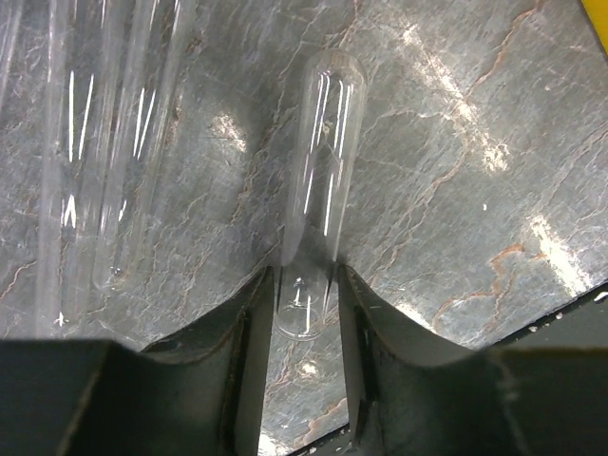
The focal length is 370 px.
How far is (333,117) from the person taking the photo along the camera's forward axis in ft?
0.405

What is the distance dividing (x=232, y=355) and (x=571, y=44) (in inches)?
5.26

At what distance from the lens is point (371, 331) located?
0.278ft

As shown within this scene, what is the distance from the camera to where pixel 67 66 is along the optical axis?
0.118 metres

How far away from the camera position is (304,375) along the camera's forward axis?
17.6 centimetres

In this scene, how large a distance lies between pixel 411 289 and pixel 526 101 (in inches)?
3.16

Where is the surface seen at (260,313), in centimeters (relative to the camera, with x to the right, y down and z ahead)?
(-1.4, 2.4, 10.6)

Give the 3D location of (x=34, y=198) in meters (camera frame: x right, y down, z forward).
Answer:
(-0.102, -0.012, 0.137)

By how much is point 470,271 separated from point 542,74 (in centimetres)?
7.5

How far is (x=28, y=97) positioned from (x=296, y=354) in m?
0.142

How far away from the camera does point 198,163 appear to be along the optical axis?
5.18 inches

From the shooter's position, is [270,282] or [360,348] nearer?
[360,348]

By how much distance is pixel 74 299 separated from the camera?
15.7 centimetres

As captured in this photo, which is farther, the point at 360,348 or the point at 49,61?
the point at 49,61

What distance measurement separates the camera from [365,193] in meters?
0.136

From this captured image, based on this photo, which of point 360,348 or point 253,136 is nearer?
point 360,348

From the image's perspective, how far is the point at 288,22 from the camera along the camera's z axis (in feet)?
0.369

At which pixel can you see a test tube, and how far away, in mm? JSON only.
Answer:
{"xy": [319, 181], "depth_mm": 133}
